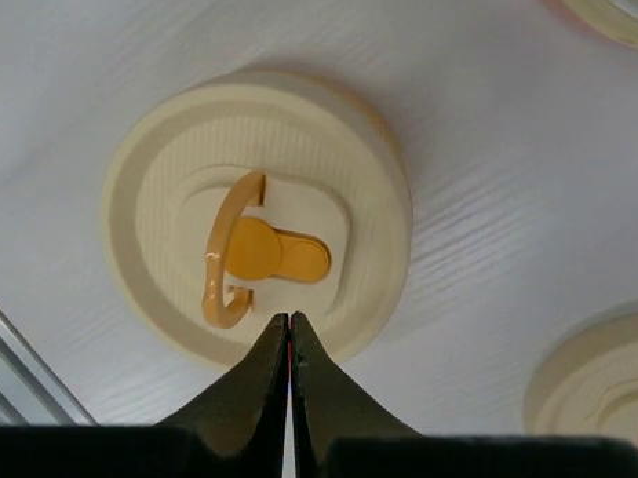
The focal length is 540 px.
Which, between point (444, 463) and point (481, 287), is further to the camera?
point (481, 287)

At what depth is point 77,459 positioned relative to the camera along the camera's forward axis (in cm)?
3.2

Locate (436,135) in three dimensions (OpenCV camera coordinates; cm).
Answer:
(5.0, -4.4, 23.3)

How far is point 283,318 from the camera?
0.134 metres

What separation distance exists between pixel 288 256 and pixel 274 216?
15 millimetres

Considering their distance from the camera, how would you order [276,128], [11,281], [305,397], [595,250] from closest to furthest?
[305,397] < [276,128] < [595,250] < [11,281]

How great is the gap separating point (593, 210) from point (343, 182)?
0.123 metres

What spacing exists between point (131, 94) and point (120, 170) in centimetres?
7.2

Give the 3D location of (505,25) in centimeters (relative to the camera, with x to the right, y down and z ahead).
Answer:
(7.3, -8.4, 21.5)

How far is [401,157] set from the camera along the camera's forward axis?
0.772 ft

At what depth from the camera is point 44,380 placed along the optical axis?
0.315 metres

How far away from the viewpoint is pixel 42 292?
0.960ft

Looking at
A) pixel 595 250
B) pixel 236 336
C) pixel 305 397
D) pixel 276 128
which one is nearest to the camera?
pixel 305 397

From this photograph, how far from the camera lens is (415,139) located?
0.235 meters

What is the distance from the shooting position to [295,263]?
0.191m

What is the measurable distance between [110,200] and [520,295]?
185mm

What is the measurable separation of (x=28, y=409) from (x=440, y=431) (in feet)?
0.813

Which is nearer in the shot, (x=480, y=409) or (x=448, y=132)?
(x=448, y=132)

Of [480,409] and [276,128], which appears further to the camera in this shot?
[480,409]

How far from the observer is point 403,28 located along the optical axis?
220 mm

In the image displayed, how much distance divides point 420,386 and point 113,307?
6.67 inches

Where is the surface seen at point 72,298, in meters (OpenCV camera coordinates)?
(-0.136, 0.033, 0.291)

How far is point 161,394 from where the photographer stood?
1.005ft
